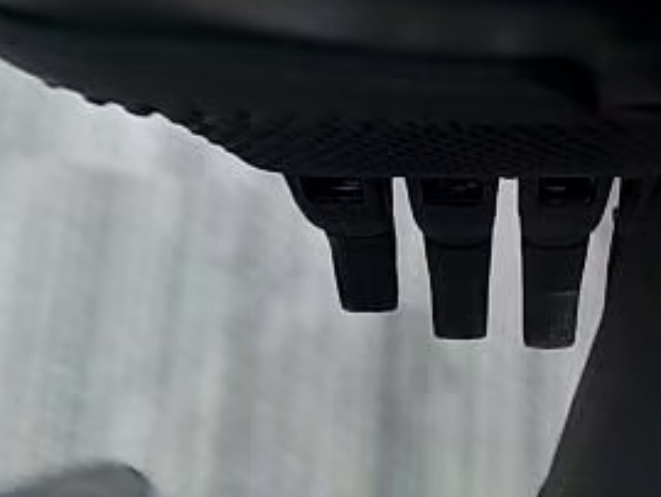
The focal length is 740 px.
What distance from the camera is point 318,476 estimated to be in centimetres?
58.9

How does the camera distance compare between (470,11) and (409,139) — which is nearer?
(470,11)

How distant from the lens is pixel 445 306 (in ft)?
0.541

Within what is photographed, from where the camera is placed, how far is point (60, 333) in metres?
0.622

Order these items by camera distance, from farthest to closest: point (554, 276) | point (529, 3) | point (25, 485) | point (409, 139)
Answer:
point (25, 485) → point (554, 276) → point (409, 139) → point (529, 3)

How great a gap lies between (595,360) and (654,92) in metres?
0.027

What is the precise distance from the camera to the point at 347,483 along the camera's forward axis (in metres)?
0.587

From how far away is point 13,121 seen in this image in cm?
66.6

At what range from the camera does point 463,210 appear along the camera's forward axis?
0.434 ft

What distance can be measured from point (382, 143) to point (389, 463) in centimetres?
53.7

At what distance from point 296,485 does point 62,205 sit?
0.280 metres

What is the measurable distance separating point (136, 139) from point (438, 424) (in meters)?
0.332

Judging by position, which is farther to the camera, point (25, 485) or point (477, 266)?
point (25, 485)

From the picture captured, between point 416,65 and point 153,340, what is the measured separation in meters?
0.582

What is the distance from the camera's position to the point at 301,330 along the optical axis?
620mm

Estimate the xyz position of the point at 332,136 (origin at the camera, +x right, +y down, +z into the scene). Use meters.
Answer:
(0.001, -0.012, 0.084)

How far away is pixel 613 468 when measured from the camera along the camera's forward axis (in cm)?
6.5

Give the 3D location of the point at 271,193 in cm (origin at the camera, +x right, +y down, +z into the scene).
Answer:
(-4.4, -4.4, 65.0)

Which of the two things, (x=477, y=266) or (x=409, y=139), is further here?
(x=477, y=266)

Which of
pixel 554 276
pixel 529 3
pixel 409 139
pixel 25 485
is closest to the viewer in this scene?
pixel 529 3

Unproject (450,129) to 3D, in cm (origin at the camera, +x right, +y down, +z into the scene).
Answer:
(1.3, -1.3, 7.9)

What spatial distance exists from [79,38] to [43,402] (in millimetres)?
587

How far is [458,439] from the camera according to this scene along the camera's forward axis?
59.4 centimetres
